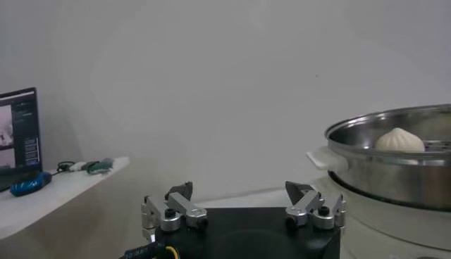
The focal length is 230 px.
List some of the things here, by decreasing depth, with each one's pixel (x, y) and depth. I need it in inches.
1. blue computer mouse: [27, 186], 18.7 in
2. white steamed bun: [399, 139], 16.5 in
3. metal steamer pot: [420, 180], 10.8 in

